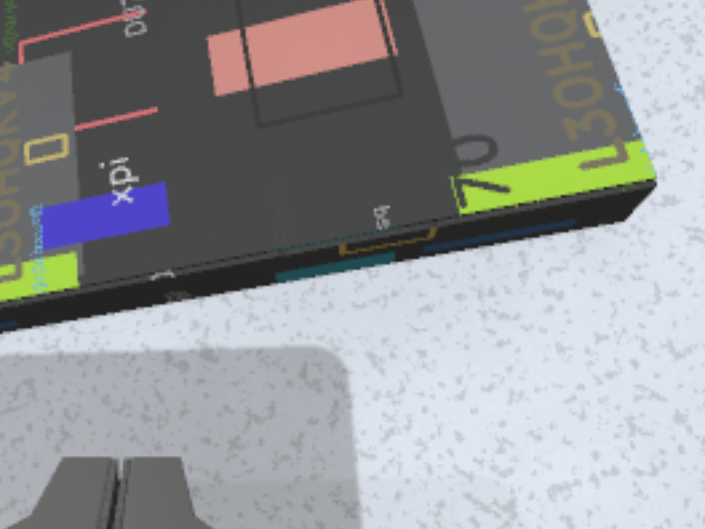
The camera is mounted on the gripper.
Q1. Need depth of the book at column 134, row 52 from the camera. A rough figure will do.
A1. The estimated depth of the book at column 134, row 52 from the camera is 13 cm.

Q2. Can you tell how far point column 679, row 351 is from the camera? A rough figure will do.
A2. The depth of point column 679, row 351 is 13 cm.

Q3. What's the camera depth reading for point column 668, row 207? A rough figure will do.
A3. The distance between the lens and point column 668, row 207 is 14 cm.

Q4. What's the distance to point column 393, row 62 from the camera position? A rough figure will do.
A4. The distance from the camera to point column 393, row 62 is 13 cm.

Q5. depth of point column 460, row 6
A rough figure will do.
A5. From the lens, point column 460, row 6 is about 13 cm away.

Q6. How far off is the book at column 134, row 52 from point column 38, row 484? A rough figure will do.
A6. From point column 38, row 484 to the book at column 134, row 52 it is 9 cm.

